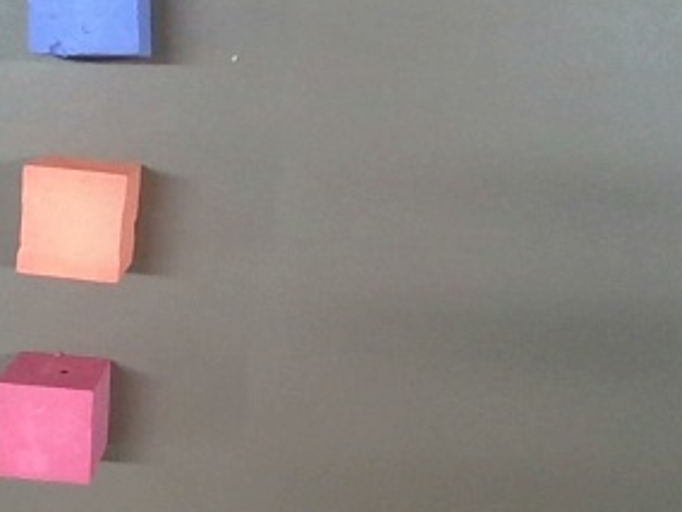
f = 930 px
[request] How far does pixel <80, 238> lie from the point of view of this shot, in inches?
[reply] In this image, the depth of pixel <80, 238> is roughly 20.1 in.
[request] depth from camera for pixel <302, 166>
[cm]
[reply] From where the picture was taken, pixel <302, 166> is about 57.4 cm away.
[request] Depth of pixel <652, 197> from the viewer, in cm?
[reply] Pixel <652, 197> lies at roughly 59.5 cm from the camera.
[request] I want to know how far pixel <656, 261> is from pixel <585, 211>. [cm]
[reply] Measured in 3D, the distance from pixel <656, 261> to pixel <585, 211> is 5.6 cm.
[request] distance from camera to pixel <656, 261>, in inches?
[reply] The depth of pixel <656, 261> is 23.8 in.
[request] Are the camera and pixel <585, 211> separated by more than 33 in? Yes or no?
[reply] No.
